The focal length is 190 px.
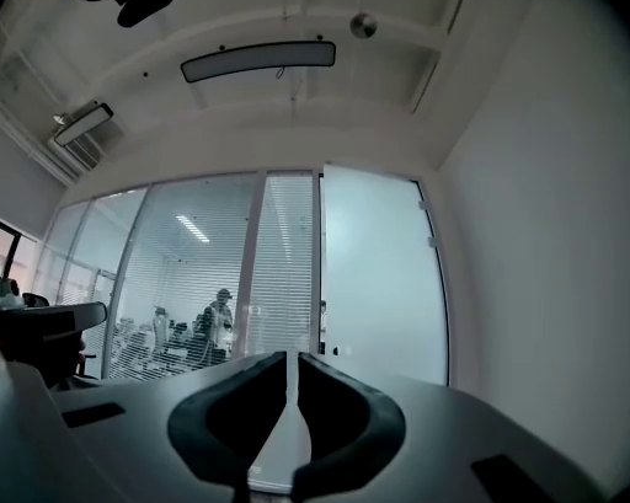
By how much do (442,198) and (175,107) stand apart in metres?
3.371

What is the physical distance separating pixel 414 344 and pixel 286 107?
8.687 ft

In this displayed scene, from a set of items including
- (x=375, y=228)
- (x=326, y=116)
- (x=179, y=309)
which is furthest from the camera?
(x=326, y=116)

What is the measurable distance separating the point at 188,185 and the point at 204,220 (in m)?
0.484

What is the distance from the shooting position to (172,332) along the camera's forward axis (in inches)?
37.26

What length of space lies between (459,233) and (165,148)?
3.090 m

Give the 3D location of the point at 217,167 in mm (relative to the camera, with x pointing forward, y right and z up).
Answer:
(1474, -870, 773)

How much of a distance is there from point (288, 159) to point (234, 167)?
48.5 centimetres

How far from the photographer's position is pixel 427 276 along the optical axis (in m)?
1.217

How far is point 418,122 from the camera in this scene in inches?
76.87

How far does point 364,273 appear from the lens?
1202mm

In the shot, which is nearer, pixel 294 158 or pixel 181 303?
pixel 181 303

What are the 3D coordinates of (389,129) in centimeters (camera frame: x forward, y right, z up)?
(181.2, 84.0, 133.6)

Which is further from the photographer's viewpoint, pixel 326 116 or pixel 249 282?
pixel 326 116

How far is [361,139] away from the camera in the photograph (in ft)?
5.551

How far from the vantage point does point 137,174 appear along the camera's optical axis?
1.464 m

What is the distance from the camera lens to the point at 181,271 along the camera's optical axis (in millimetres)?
1109

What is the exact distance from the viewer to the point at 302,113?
6.085 feet

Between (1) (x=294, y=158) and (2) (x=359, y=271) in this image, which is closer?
(2) (x=359, y=271)

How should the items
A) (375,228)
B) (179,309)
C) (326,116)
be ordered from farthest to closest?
(326,116), (375,228), (179,309)

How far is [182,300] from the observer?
103.3 centimetres

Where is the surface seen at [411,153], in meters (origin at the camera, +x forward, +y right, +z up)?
(1.664, 0.975, 0.978)

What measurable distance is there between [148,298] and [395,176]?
2.184m
